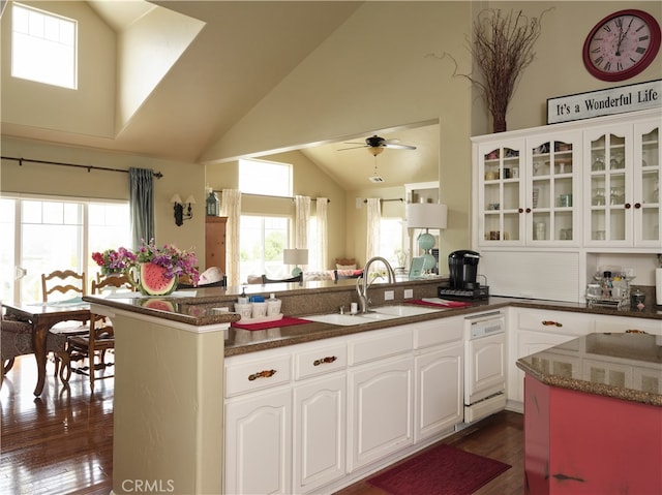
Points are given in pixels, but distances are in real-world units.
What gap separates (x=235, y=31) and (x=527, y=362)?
452cm

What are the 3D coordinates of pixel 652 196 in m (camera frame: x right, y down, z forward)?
(2.24, -0.35, 3.45)

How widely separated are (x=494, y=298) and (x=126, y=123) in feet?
15.5

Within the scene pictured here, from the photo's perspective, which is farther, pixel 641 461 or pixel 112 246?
pixel 112 246

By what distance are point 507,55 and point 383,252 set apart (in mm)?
7203

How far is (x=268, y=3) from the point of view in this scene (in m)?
4.75

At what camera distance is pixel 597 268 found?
3881 mm

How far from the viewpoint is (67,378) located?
14.4ft

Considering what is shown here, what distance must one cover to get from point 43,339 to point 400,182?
7.83m

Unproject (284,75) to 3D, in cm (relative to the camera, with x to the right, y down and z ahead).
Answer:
(-54, -203, 583)

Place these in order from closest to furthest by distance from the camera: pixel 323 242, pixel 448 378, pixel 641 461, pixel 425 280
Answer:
pixel 641 461 < pixel 448 378 < pixel 425 280 < pixel 323 242

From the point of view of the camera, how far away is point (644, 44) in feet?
11.9

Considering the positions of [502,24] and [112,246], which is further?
[112,246]

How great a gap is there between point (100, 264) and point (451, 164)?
294 cm

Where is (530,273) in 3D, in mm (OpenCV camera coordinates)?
(1604, 208, 3973)

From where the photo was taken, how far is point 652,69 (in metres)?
3.58

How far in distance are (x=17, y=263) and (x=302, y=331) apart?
5.21 meters

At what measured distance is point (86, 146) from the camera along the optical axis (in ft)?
20.9

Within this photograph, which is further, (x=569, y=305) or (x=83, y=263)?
(x=83, y=263)

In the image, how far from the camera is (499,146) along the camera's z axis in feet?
13.3

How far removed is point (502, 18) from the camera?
4.31 meters

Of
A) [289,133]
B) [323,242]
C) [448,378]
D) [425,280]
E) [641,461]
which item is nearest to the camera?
[641,461]

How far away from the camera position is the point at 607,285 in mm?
3523
